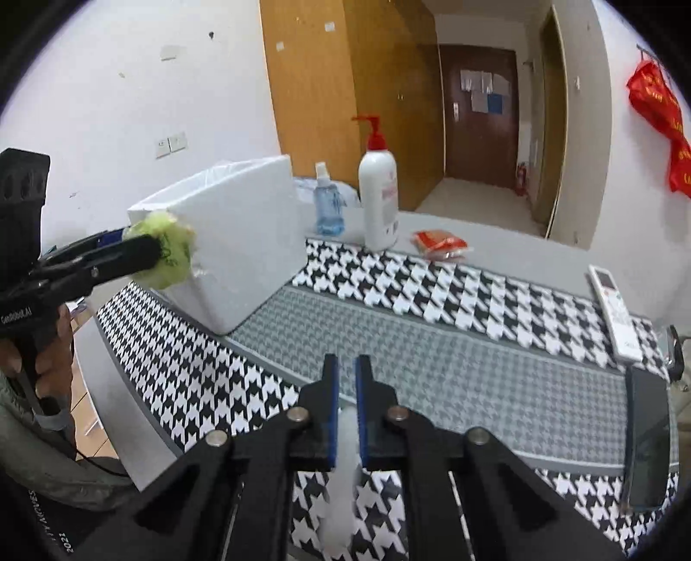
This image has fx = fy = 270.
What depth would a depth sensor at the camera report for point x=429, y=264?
Point x=429, y=264 lies at roughly 35.3 centimeters from the camera.
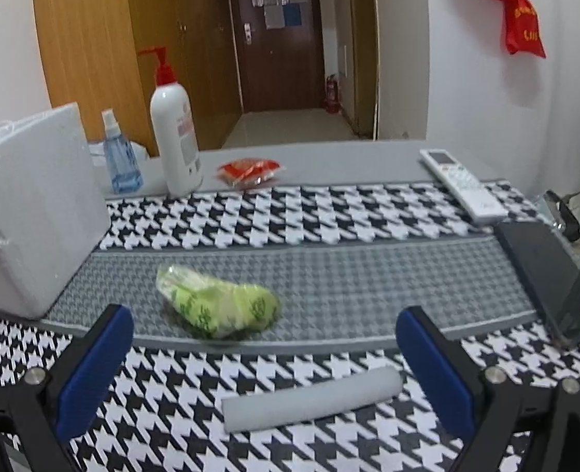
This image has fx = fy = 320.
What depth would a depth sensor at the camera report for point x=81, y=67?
Point x=81, y=67 lies at roughly 113.9 centimeters from the camera.
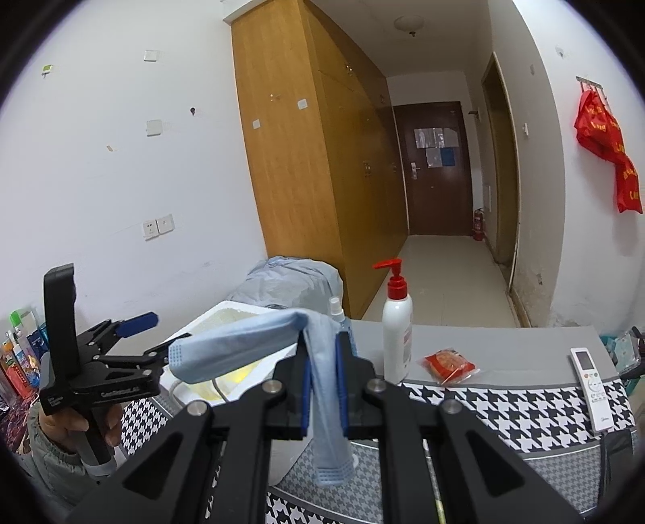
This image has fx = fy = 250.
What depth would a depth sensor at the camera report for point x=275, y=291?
Point x=275, y=291 lies at roughly 133.6 centimeters from the camera.
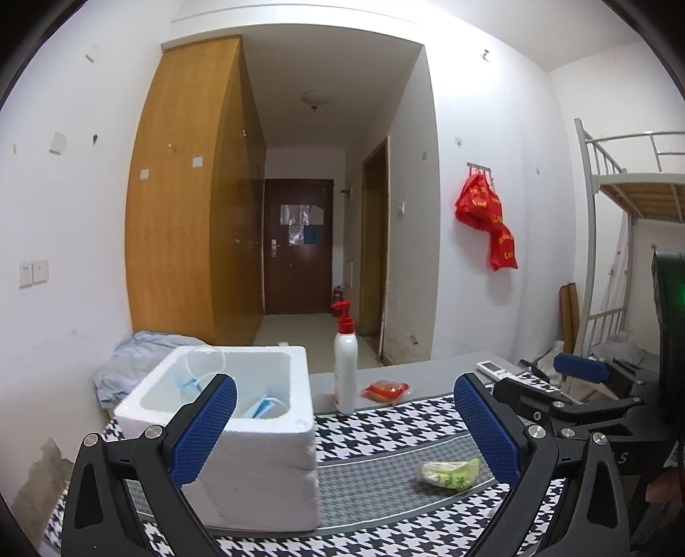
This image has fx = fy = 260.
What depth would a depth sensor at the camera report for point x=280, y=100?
Point x=280, y=100 lies at roughly 209.1 centimeters from the camera.
